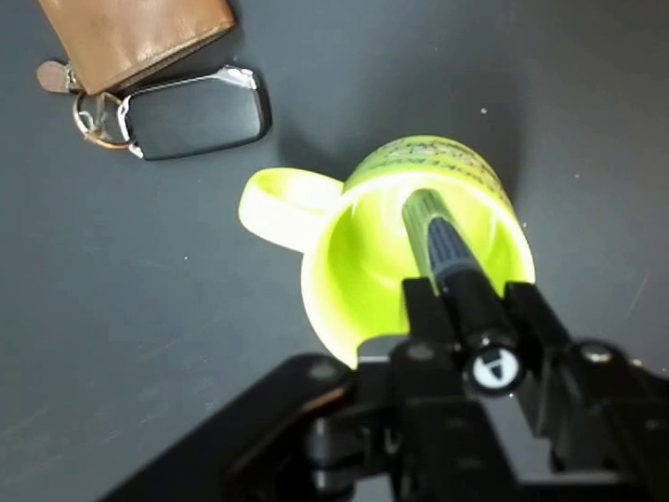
How far away does the black key fob at [199, 118] sit from the point where this was shot? Don't use digits.
Thirty-three centimetres
When you look at this picture and think about how far things are from the camera, which would you say is nearer, the spot at pixel [521, 353] or the spot at pixel [573, 116]?
The spot at pixel [521, 353]
Please report the distance between the lens and the spot at pixel [131, 85]. Don't use digits.
Thirty-four centimetres
I'm trying to tell which is farther from the camera, the spot at pixel [622, 261] or the spot at pixel [563, 344].
The spot at pixel [622, 261]
